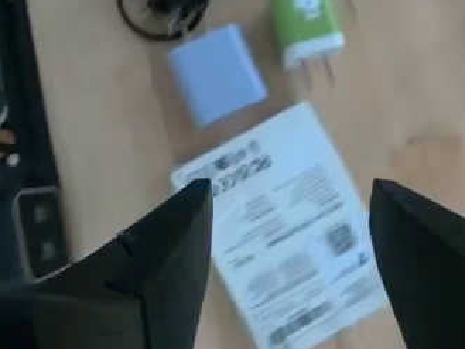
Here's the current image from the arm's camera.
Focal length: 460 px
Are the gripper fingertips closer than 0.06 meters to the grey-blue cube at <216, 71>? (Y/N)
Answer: N
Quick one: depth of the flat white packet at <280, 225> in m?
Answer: 0.23 meters
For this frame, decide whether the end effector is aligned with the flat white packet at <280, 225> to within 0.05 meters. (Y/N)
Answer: N
